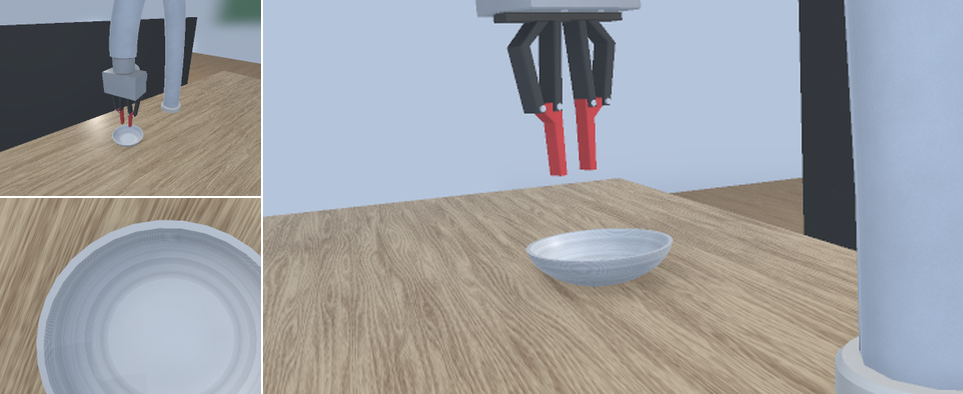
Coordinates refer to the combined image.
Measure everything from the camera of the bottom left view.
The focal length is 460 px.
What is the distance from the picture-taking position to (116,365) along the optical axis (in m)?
0.211

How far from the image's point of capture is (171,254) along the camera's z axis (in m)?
0.193

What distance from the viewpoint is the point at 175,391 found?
0.688 feet

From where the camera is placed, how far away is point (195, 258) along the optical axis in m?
0.192

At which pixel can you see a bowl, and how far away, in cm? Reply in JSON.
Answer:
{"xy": [169, 344], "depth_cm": 20.6}
